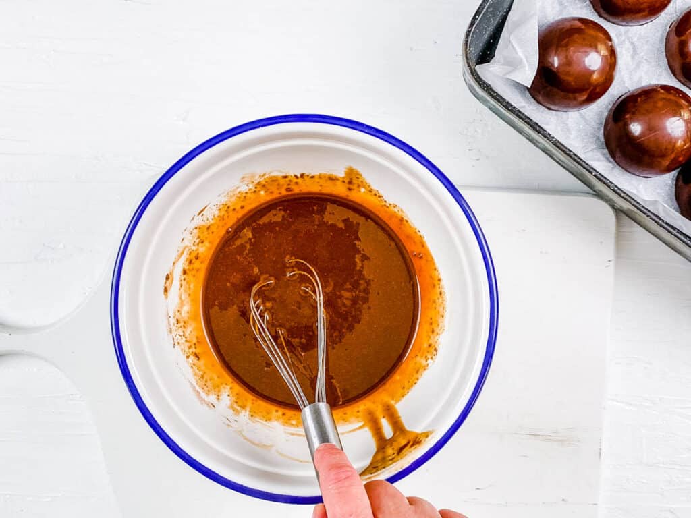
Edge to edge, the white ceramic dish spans 22 centimeters.
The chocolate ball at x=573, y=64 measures 6 centimeters across.
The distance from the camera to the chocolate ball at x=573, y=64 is 53 centimeters.
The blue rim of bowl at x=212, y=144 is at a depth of 50 centimeters.
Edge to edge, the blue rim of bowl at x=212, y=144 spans 21 centimeters.
